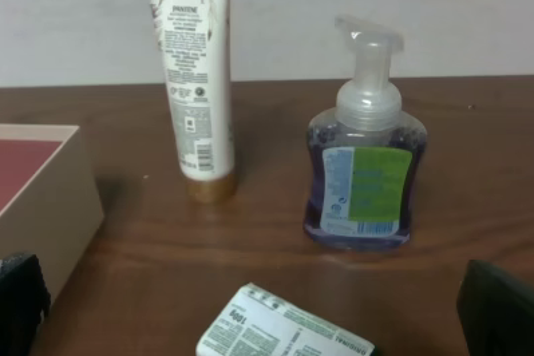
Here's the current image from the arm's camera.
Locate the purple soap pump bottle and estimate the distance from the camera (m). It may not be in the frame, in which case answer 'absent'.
column 359, row 169, 0.289 m
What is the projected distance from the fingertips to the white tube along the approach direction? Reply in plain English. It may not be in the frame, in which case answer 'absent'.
That'd be 0.252 m.
